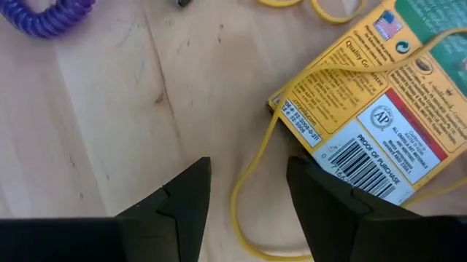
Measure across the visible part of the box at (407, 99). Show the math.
True size ≈ 6.7 cm
Opposite edges: (348, 31), (455, 156)
Apparent size = √((455 - 348)² + (156 - 31)²) = 165 px
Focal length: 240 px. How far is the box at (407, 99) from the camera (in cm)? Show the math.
Depth = focal length × true size / apparent size = 240 × 6.7 / 165 = 9.7 cm
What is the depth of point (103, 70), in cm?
10.7
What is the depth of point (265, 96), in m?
0.106
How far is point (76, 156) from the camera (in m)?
0.109
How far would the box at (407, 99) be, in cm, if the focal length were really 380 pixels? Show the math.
Depth = focal length × true size / apparent size = 380 × 6.7 / 165 = 15.4 cm
